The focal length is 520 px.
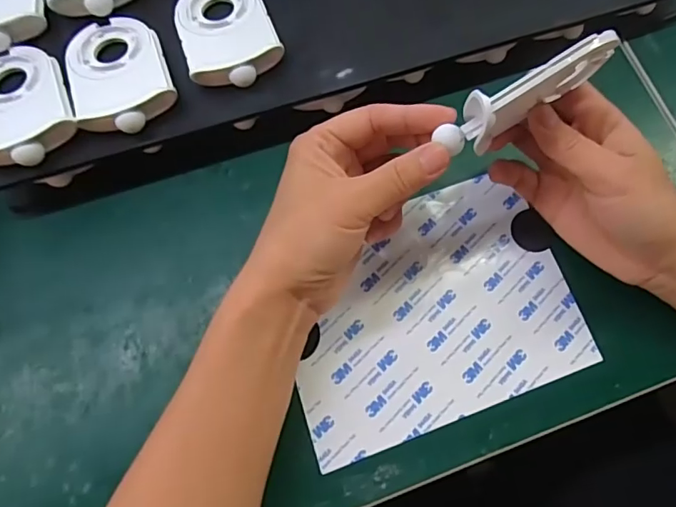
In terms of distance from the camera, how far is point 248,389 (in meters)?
0.264

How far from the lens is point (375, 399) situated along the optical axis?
0.307 metres

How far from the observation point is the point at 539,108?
25.4 cm

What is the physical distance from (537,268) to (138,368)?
0.248m

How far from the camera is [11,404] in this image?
13.31 inches

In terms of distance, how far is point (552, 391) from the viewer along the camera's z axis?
29.4 cm

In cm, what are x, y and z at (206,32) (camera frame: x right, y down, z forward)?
(-8.4, -14.5, 35.3)

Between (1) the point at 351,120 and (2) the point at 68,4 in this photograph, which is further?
(2) the point at 68,4

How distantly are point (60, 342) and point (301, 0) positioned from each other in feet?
0.874

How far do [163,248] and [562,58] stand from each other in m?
0.262

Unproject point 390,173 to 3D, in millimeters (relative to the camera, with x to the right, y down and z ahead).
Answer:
(26, -39, 252)

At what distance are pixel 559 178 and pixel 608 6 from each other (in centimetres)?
14.8

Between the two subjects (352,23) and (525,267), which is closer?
(525,267)

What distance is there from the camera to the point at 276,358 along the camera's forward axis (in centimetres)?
27.2

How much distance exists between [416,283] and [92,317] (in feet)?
0.650

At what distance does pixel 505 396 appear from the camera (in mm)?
297

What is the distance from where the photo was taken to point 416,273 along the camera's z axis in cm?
32.6

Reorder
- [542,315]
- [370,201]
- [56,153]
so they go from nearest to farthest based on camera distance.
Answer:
[370,201] < [542,315] < [56,153]

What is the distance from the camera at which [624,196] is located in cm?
24.0

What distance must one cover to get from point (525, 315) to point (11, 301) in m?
0.316

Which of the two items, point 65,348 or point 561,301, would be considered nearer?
point 561,301

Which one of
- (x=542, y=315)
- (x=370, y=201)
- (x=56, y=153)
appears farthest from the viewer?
(x=56, y=153)

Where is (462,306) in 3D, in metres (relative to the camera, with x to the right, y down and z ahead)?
(0.078, 0.033, 0.315)
